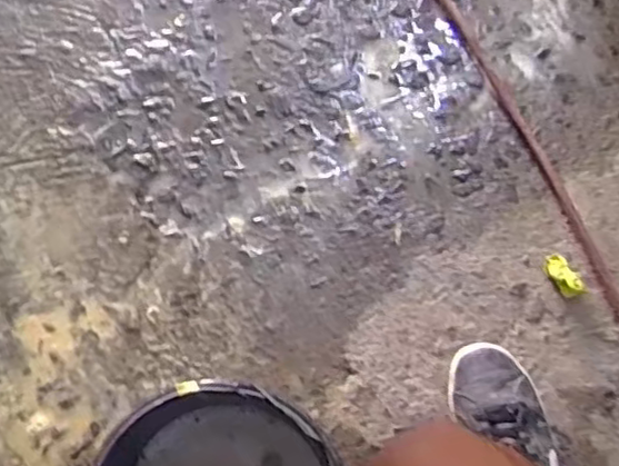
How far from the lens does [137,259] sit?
3.094ft

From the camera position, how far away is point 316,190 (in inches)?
38.67

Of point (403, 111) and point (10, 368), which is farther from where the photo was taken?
point (403, 111)

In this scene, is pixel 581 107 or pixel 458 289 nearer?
pixel 458 289

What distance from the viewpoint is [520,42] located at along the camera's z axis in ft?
3.580

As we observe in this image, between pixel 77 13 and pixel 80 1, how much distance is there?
0.83 inches

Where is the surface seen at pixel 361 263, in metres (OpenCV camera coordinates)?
(0.068, 0.039, 0.951)

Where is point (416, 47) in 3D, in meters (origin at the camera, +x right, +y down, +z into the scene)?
(0.156, -0.271, 1.061)

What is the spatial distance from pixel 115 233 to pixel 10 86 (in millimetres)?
274

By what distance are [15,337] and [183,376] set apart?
217 millimetres

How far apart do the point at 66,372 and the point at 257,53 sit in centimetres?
50.3

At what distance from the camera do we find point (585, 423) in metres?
0.886

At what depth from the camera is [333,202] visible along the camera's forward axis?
0.978 metres

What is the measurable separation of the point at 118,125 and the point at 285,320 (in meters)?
0.358

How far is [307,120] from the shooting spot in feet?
3.329

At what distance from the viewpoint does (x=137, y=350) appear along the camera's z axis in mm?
908

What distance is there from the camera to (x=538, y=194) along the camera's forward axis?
99.0 cm

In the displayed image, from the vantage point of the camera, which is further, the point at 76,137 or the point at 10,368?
the point at 76,137

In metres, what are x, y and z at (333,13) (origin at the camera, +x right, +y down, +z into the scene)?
(0.036, -0.324, 1.076)

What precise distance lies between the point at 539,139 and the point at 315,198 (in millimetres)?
334

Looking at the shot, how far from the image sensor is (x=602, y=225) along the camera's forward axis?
0.984m
